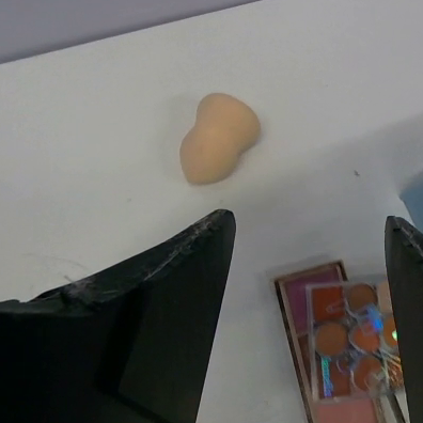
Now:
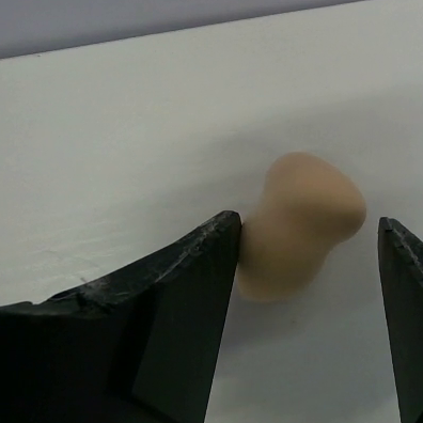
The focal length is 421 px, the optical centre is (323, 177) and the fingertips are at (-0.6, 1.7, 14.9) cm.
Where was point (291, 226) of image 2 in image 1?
[214, 137]
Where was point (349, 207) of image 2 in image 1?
[250, 126]
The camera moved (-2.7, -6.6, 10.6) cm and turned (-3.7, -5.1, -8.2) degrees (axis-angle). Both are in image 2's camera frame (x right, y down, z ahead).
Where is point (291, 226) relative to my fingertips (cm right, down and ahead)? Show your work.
In image 1: (214, 137)
Lens distortion: small
Without the rotation = (214, 137) rotated by (3.7, 5.1, 8.2) degrees = (261, 98)
Parallax in y = 98 − 226 = -128 px
Pixels from centre = 98 − 177 = -79 px
Depth = (focal length × move down − pixels from centre × move ahead) / parallax = (421 × (-6.6) − (-79) × 10.6) / (-128) = (-2778.6 − (-837.4)) / (-128) = -1941.2 / (-128) = 15.2 cm
Right of the camera = (x − centre x) × depth / focal length = (291 − 323) × 15.2 / 421 = -1.2 cm
Down from the camera = (y − centre y) × depth / focal length = (226 − 177) × 15.2 / 421 = 1.8 cm
From the fingertips = (right, down, depth) − fingertips = (-1.2, 1.8, 15.2) − (-0.6, 1.7, 14.9) = (-0.6, 0.1, 0.3) cm
Is that point where the fingertips would close? yes
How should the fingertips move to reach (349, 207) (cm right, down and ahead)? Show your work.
In image 1: (250, 126)
Lens distortion: small
Without the rotation = (250, 126) rotated by (3.7, 5.1, 8.2) degrees = (297, 92)
Parallax in y = 92 − 207 = -115 px
Pixels from centre = 92 − 177 = -85 px
Depth = (focal length × move down − pixels from centre × move ahead) / parallax = (421 × (-6.6) − (-85) × 10.6) / (-115) = (-2778.6 − (-901)) / (-115) = -1877.6 / (-115) = 16.3 cm
Right of the camera = (x − centre x) × depth / focal length = (349 − 323) × 16.3 / 421 = 1.0 cm
Down from the camera = (y − centre y) × depth / focal length = (207 − 177) × 16.3 / 421 = 1.2 cm
From the fingertips = (right, down, depth) − fingertips = (1.0, 1.2, 16.3) − (-0.6, 1.7, 14.9) = (1.6, -0.5, 1.4) cm
Is that point where the fingertips would close? maybe
